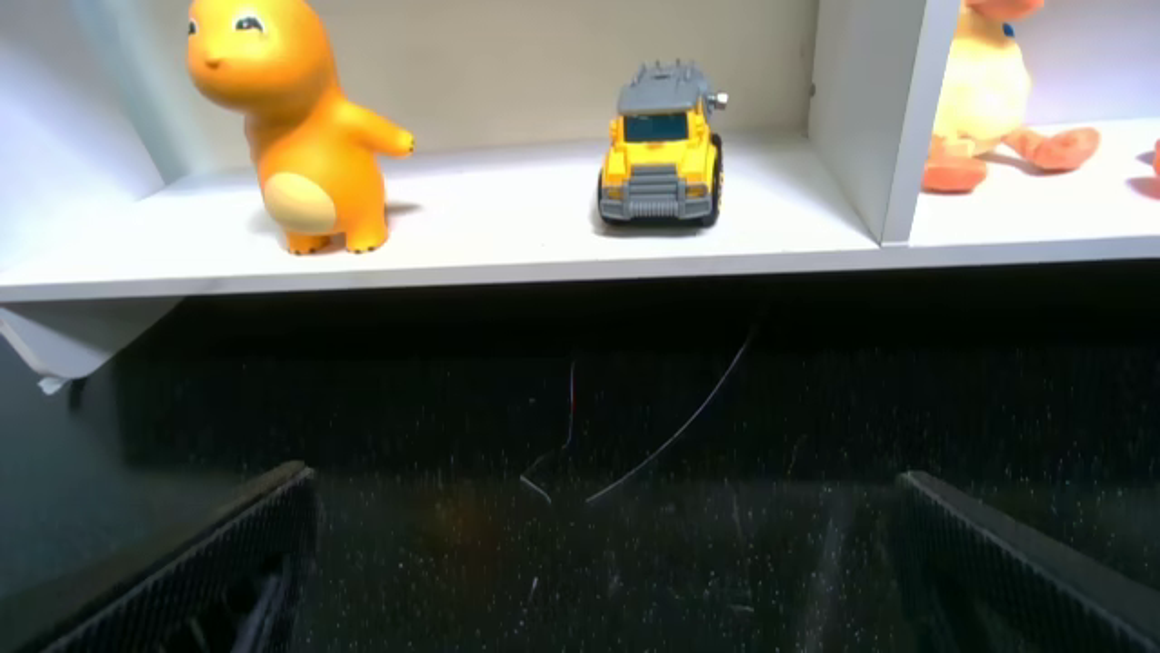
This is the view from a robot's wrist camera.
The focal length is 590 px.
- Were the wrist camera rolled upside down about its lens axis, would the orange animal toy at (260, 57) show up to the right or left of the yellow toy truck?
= right
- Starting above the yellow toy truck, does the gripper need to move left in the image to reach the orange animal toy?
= yes
